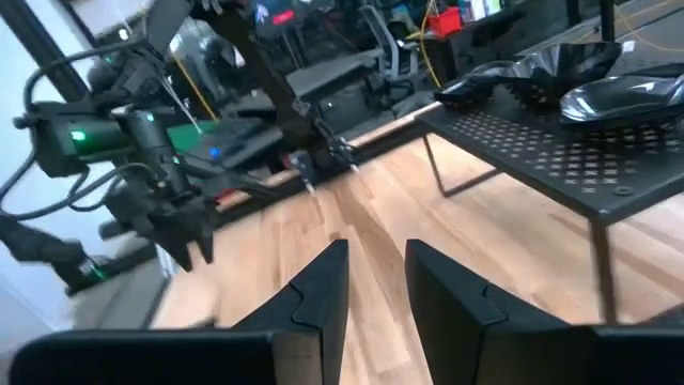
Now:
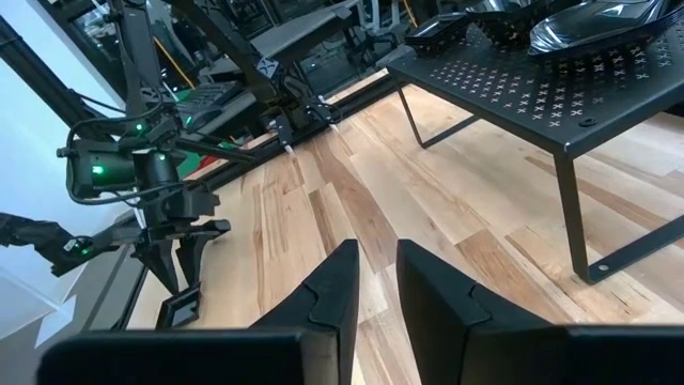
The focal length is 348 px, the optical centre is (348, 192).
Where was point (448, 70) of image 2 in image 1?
[477, 127]
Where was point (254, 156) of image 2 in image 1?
[275, 192]
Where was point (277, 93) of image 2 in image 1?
[308, 132]
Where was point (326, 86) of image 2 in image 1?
[343, 126]
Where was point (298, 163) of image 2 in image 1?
[319, 202]
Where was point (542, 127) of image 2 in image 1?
[575, 192]
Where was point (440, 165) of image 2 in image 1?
[463, 216]
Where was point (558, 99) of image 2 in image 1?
[590, 166]
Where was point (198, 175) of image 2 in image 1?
[219, 208]
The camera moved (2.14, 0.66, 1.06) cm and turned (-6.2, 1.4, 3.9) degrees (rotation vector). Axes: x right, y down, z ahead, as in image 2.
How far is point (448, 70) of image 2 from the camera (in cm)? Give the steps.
In image 1: (477, 127)
Lens distortion: small
Corrected for the turn = (477, 127) rotated by (6.2, -1.4, -3.9) degrees = (465, 79)
Parallax in x = 465 - 448 = 17 px
Pixels from centre = 465 - 348 = 117 px
Depth = (focal length * move right - pixels from centre * move ahead) / parallax = (348 * 2.14 - 117 * 1.06) / 17 = (744.72 - 124.02) / 17 = 620.7 / 17 = 36.5 cm
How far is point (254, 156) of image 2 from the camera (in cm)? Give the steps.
In image 1: (275, 192)
Lens distortion: small
Corrected for the turn = (275, 192) rotated by (6.2, -1.4, -3.9) degrees = (265, 159)
Parallax in x = 265 - 254 = 11 px
Pixels from centre = 265 - 348 = -83 px
Depth = (focal length * move right - pixels from centre * move ahead) / parallax = (348 * 2.14 - (-83) * 1.06) / 11 = (744.72 - (-87.98)) / 11 = 832.7 / 11 = 75.7 cm
